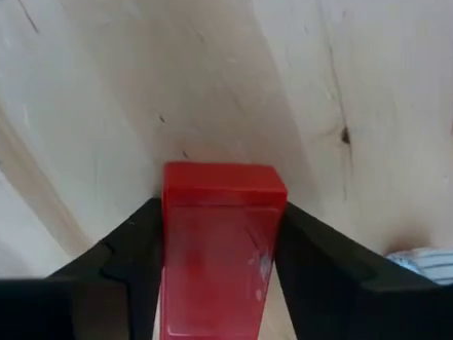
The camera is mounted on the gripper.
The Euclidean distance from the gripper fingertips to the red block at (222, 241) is 23 mm.
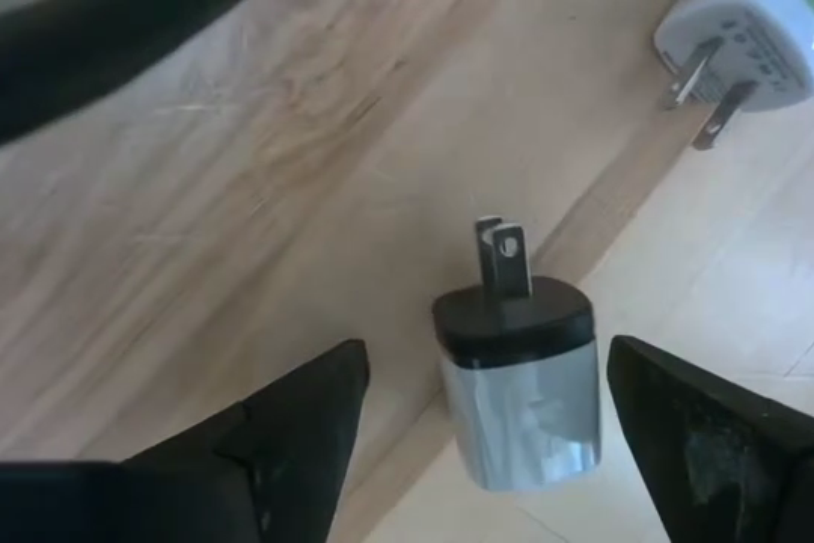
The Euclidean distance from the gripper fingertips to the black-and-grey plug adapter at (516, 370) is 24 mm.
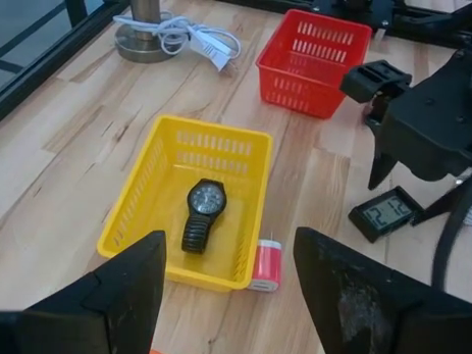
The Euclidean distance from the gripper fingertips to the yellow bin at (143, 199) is 199 mm.
